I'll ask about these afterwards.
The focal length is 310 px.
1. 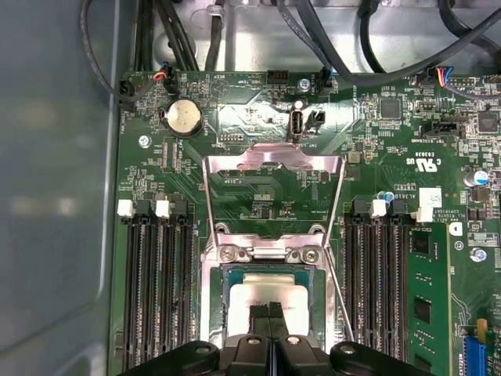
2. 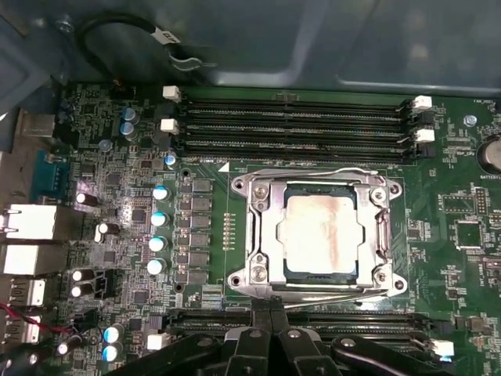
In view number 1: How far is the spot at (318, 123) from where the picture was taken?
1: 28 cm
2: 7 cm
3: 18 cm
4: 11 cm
3
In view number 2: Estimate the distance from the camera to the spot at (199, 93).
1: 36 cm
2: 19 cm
2
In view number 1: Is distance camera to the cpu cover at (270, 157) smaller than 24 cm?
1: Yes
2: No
1
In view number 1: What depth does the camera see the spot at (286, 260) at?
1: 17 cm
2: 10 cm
1
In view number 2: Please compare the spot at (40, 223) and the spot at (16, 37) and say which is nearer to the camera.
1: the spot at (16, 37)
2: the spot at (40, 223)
1
